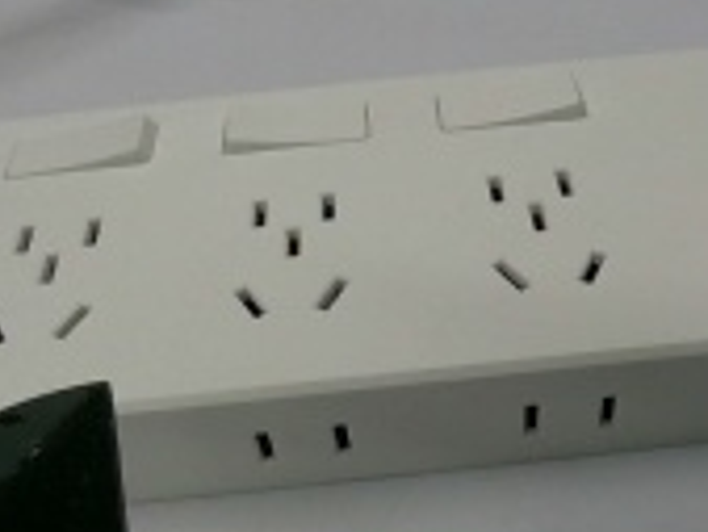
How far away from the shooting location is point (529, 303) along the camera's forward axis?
0.482 ft

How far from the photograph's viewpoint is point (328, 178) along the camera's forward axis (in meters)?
0.177

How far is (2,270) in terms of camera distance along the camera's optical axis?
169 millimetres

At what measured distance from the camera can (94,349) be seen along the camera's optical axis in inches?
5.96

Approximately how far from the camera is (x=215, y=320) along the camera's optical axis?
0.502 feet

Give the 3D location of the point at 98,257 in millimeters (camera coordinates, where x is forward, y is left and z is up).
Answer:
(168, 45, 1)

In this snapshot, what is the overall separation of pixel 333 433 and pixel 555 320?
0.132 feet

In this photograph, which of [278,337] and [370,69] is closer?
[278,337]

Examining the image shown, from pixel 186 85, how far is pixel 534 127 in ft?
0.362

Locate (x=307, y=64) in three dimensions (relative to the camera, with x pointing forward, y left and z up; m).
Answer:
(0.256, 0.012, 0.054)

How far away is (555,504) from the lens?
146mm

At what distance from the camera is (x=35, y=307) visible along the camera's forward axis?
6.33 inches

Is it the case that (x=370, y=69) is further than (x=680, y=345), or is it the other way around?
(x=370, y=69)

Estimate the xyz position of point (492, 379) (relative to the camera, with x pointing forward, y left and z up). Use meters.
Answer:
(0.140, -0.022, -0.018)

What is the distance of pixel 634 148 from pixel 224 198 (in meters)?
0.078

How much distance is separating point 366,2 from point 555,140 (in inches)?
4.69

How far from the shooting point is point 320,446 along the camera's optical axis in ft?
0.489

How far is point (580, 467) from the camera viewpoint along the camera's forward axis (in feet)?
0.494

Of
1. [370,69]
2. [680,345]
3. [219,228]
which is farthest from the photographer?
[370,69]

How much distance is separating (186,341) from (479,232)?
5.3cm

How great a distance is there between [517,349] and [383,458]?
1.20 inches

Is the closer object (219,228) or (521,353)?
(521,353)

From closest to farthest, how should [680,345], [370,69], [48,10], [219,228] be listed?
[680,345], [219,228], [370,69], [48,10]
